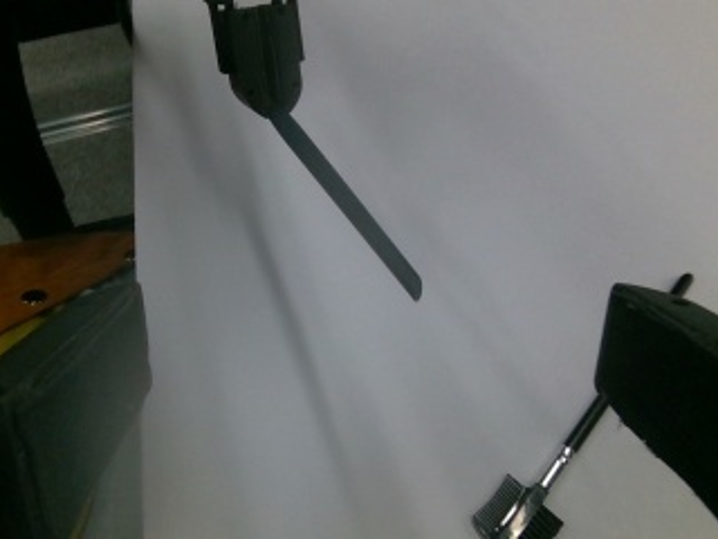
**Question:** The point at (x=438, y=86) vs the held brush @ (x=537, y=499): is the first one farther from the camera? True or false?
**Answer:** True

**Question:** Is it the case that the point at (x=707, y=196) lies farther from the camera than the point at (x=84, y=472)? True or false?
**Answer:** True

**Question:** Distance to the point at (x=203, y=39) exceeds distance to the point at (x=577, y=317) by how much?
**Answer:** 12.4 cm

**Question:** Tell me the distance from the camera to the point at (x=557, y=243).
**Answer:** 26.1 cm

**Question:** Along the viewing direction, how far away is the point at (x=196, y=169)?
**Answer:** 28.9 cm

